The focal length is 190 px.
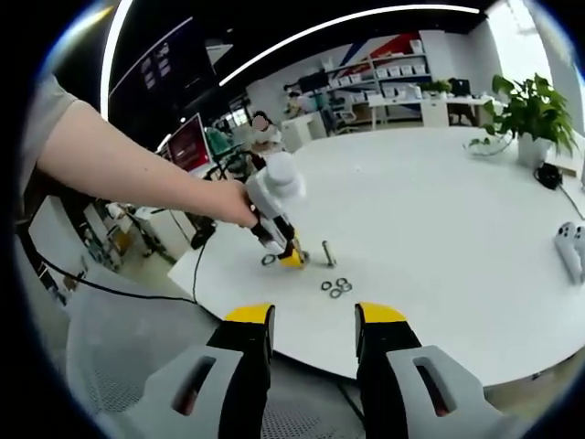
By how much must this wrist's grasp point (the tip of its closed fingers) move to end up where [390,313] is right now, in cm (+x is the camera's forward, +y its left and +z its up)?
(-4.4, -3.1, 0.7)

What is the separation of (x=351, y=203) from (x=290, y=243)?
9.13 inches

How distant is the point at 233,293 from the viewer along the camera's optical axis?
366 millimetres

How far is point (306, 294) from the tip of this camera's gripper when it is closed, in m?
0.20

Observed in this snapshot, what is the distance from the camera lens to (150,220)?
4.967ft

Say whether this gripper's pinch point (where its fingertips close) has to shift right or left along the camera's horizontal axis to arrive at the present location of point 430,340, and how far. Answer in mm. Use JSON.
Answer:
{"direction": "right", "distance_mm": 147}

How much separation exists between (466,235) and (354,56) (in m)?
5.62

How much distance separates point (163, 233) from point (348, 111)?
4.81 m

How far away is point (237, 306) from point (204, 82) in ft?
16.20

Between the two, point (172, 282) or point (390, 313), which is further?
point (172, 282)

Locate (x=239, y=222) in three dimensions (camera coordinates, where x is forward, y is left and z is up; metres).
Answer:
(0.263, 0.095, -0.005)

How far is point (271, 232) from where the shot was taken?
0.28 meters

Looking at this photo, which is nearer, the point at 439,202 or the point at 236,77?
the point at 439,202

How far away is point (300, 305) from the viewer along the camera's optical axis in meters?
0.30

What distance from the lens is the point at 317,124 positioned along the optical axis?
3.86m

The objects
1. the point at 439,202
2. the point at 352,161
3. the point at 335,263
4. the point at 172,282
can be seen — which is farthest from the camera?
the point at 352,161

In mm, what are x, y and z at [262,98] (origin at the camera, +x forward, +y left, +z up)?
(5236, 1426, 3874)

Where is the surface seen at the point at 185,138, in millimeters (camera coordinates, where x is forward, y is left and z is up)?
(716, 570, 375)

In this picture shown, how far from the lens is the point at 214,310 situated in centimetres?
33.9

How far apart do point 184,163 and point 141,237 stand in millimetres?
3341

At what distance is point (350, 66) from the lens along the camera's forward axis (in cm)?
393.6

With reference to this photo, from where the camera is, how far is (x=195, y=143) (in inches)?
27.55

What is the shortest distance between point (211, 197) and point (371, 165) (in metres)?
0.57

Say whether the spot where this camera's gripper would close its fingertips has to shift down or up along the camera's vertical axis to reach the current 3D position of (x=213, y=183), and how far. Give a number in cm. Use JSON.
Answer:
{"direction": "up", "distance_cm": 10.4}

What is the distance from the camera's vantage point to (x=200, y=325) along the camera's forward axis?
1.039 feet

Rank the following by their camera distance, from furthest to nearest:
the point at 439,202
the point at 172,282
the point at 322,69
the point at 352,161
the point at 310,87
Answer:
1. the point at 322,69
2. the point at 310,87
3. the point at 352,161
4. the point at 172,282
5. the point at 439,202

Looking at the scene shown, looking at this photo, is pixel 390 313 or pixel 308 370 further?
pixel 308 370
